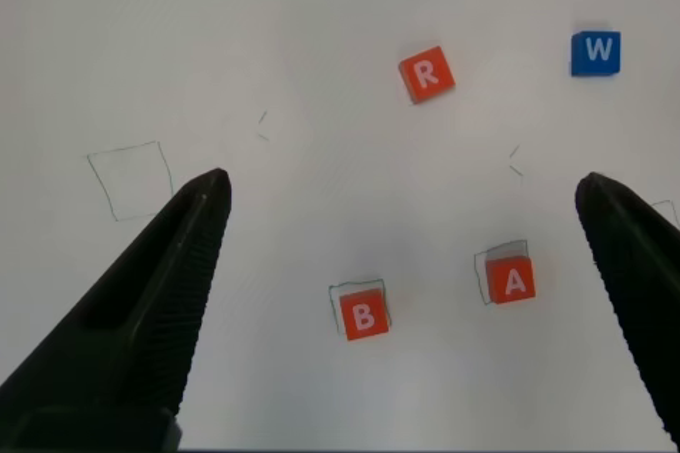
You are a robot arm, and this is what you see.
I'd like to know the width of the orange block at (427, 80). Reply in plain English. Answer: I'd estimate 3.1 cm.
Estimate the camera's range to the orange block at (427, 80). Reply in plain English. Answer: Roughly 31.8 cm.
